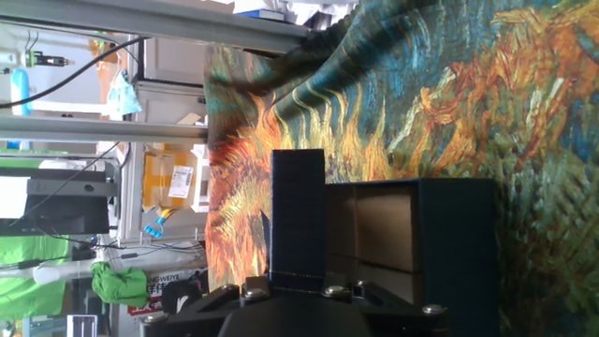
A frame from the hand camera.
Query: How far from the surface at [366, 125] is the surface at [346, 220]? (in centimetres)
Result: 11.6 centimetres
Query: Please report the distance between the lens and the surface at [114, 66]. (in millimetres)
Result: 2049 millimetres
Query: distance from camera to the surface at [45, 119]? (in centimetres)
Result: 59.6 centimetres
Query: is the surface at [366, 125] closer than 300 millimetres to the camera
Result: No
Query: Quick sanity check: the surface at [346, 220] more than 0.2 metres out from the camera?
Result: Yes
